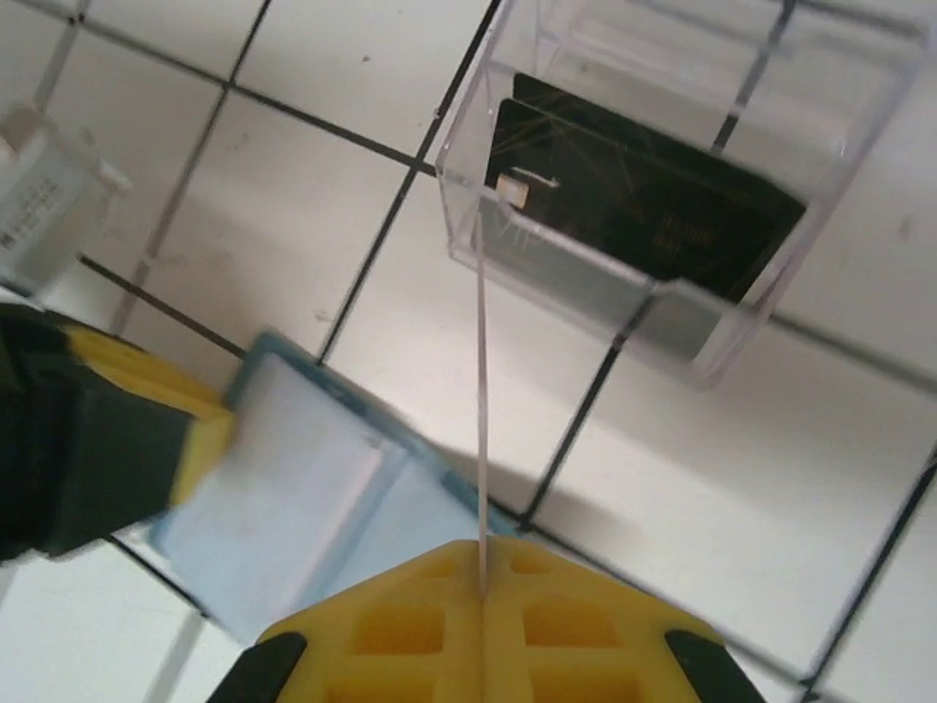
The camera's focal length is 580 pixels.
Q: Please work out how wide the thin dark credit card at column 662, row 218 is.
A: about 3 cm
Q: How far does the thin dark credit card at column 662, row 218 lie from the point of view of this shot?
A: about 16 cm
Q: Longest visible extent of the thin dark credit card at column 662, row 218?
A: about 9 cm
